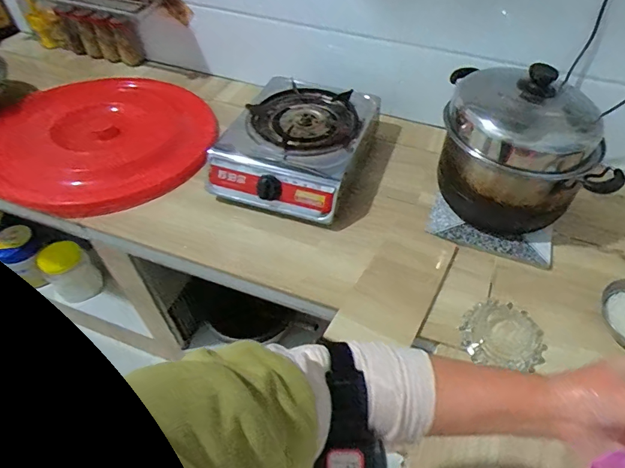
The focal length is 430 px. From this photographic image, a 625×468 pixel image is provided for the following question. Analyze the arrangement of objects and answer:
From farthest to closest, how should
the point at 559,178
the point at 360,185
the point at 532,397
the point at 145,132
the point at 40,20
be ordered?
the point at 40,20
the point at 145,132
the point at 360,185
the point at 559,178
the point at 532,397

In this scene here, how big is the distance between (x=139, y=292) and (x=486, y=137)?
0.946 metres

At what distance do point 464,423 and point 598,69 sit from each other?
826 millimetres

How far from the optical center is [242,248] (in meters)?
0.876

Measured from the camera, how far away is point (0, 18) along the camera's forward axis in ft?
4.409

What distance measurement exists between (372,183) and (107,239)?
0.549 metres

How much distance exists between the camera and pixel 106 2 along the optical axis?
110.8 cm

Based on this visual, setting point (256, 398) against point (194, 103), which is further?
point (194, 103)

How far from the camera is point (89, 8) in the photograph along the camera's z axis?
3.797ft

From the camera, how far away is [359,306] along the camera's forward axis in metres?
0.753

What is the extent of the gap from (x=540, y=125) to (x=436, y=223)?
253 mm

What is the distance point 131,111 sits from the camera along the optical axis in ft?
3.526

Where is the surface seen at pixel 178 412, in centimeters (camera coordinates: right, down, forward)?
(-6.5, 8.8, 22.0)

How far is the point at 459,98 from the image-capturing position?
2.424 ft

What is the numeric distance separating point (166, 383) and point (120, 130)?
93.9 cm

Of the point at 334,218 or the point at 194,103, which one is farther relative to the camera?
the point at 194,103

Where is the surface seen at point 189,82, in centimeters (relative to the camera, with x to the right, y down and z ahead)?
(-34.0, -42.2, 123.4)

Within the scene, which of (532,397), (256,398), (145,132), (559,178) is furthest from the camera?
(145,132)

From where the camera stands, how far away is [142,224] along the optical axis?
914 millimetres

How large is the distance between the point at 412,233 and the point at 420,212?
6.6 centimetres

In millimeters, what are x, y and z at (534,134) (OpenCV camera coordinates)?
(381, -171, 707)

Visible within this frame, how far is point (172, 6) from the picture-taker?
1.092 metres

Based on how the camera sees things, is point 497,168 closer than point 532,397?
No
